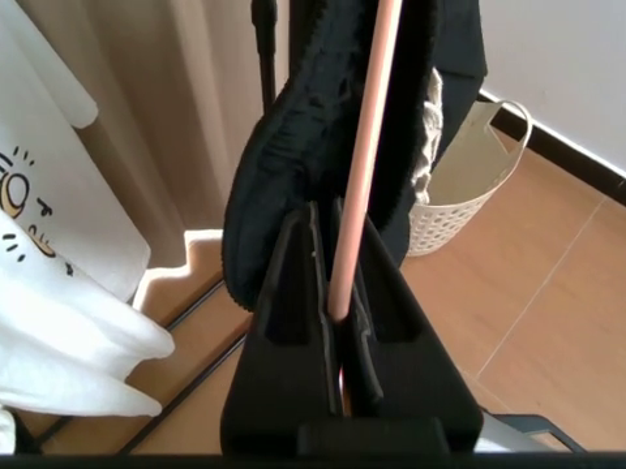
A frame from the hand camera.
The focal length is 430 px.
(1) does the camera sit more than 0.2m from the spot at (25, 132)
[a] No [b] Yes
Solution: [b] Yes
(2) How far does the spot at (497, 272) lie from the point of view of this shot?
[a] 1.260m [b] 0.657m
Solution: [a] 1.260m
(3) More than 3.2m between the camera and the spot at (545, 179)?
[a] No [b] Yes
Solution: [a] No
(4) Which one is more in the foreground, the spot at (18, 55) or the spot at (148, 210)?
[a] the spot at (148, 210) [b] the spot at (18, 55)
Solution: [b] the spot at (18, 55)
